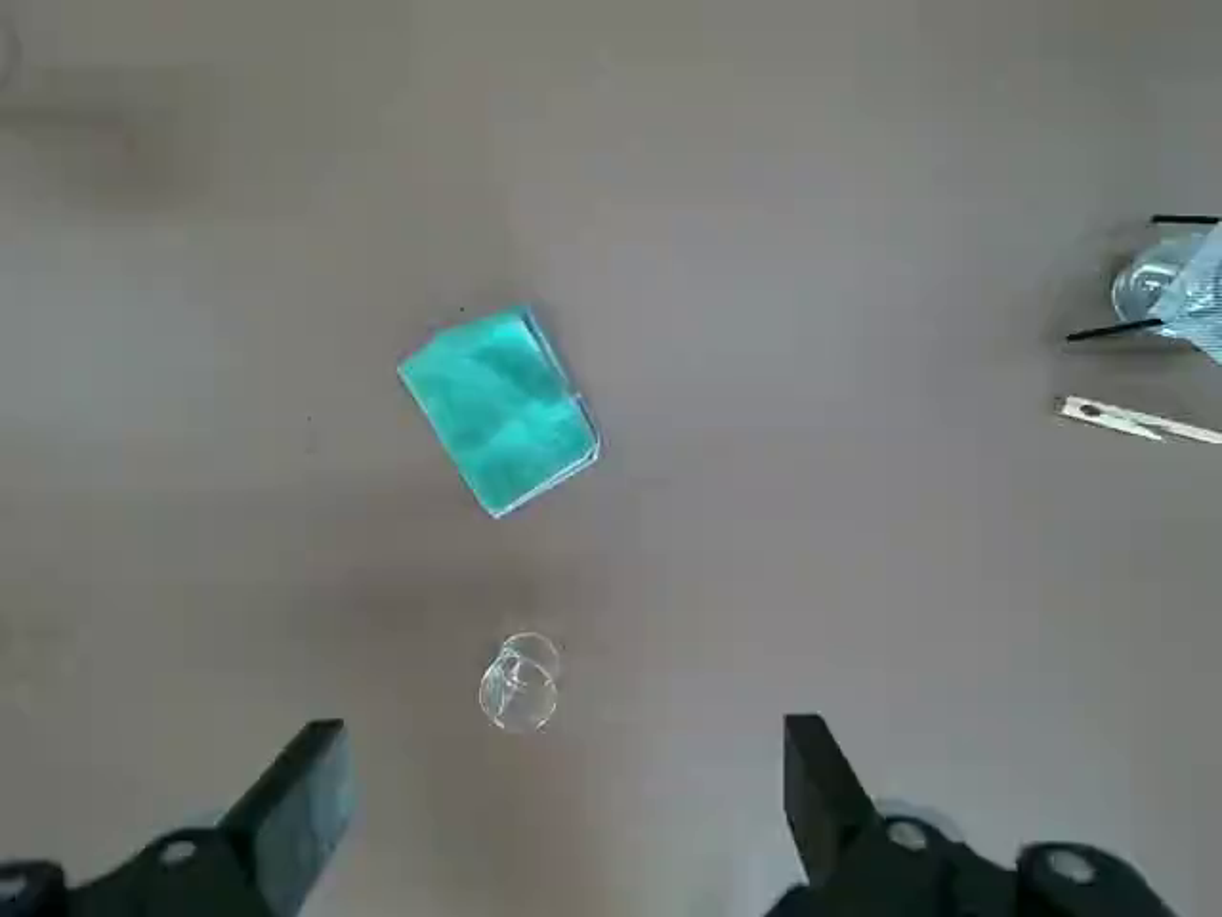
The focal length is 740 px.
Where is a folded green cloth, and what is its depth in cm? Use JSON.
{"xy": [499, 409], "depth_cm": 59.5}
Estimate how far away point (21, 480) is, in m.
0.613
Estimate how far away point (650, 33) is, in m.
0.578
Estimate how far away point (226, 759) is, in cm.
64.1
